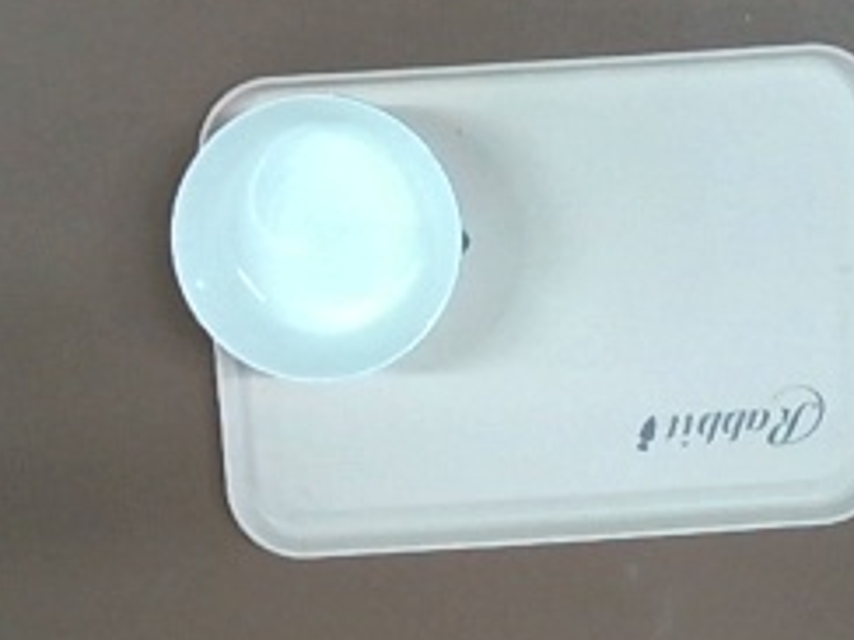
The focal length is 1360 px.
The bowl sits 59.1cm from the camera.
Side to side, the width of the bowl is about 11.8cm.
